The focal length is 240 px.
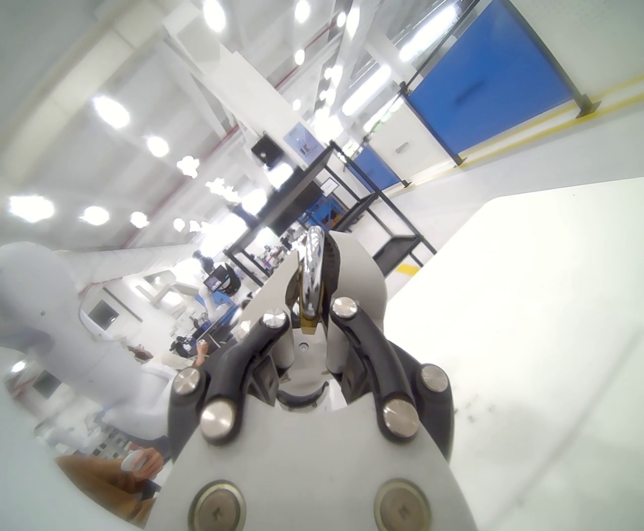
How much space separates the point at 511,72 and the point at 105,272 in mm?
5953

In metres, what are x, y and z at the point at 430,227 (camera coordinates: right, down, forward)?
(1.095, -0.264, 2.372)

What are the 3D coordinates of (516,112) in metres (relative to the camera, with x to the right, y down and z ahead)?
(1.724, -1.231, 1.996)

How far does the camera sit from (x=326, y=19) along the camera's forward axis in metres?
3.493

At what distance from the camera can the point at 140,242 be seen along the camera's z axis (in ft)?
15.526

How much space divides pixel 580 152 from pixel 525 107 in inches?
32.97

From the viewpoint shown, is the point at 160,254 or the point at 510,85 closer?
the point at 510,85

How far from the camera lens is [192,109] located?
135.61 inches

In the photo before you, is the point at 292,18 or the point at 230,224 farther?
the point at 230,224

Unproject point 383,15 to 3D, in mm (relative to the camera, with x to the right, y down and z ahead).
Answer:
(1031, -3809, 3662)

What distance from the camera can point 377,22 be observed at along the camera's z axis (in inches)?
144.96

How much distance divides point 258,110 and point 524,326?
3241 mm

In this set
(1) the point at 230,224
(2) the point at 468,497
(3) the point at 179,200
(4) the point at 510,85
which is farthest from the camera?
(1) the point at 230,224

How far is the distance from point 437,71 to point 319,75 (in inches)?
108.49

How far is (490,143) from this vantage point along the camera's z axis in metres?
2.412

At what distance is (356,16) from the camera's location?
327.4 cm

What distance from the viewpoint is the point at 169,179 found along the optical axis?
13.797 ft

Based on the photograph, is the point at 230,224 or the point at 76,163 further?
the point at 230,224

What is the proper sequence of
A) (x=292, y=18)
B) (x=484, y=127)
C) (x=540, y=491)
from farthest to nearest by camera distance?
(x=292, y=18) → (x=484, y=127) → (x=540, y=491)

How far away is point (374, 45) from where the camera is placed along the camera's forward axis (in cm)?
379.5

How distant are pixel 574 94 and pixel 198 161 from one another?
5008 mm

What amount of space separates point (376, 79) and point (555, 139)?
344.8 cm

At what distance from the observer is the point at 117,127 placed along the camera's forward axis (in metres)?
2.796
